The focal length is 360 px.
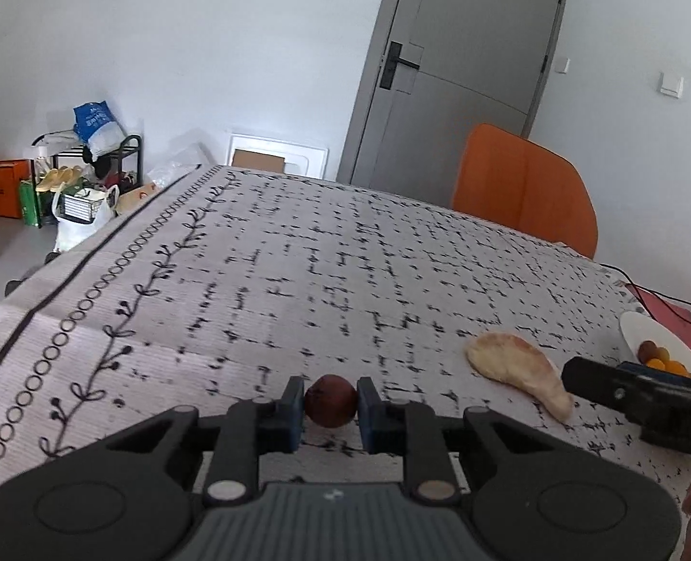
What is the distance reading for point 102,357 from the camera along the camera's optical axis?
153 mm

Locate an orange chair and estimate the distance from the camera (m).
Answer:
[525,186], 0.786 m

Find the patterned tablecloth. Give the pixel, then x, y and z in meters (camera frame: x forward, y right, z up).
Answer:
[287,278], at (0.252, -0.041, 0.001)

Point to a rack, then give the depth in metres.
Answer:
(138, 150), 1.469 metres

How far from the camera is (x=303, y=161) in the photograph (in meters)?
1.60

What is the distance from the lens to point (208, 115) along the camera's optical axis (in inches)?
57.85

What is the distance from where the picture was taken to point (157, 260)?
0.772ft

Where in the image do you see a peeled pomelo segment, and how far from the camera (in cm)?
[519,372], 21.4 cm

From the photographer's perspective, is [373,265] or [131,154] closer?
[373,265]

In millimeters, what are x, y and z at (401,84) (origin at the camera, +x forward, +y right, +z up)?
(1441, 259, 891)

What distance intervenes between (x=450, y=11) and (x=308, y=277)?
1.66m

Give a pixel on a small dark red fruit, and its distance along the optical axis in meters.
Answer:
(330, 407), 0.129 meters

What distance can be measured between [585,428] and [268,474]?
213 mm

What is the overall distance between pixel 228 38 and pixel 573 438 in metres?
1.76

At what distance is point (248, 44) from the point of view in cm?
131.1

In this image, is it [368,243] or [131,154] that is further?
[131,154]

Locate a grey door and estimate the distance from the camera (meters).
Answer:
[451,80], 1.430 meters

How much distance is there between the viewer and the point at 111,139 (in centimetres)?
131.7

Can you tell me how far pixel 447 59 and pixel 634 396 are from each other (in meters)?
1.69

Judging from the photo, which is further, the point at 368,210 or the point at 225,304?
the point at 368,210

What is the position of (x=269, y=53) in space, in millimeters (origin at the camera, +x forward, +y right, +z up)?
(1343, -329, 1024)

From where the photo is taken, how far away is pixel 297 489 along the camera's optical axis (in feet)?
0.19

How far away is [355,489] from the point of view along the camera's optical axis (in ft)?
0.19
